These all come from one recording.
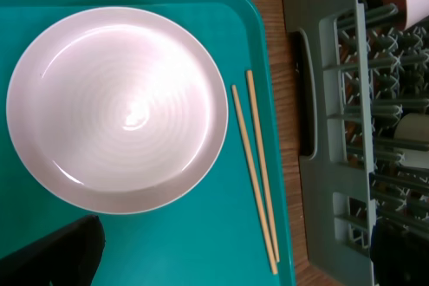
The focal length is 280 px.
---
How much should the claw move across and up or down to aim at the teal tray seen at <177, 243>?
Left by 0.064 meters; down by 0.167 meters
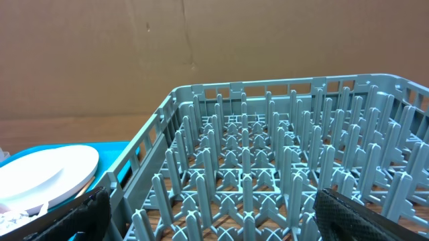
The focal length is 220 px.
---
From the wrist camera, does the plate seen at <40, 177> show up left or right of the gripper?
Left
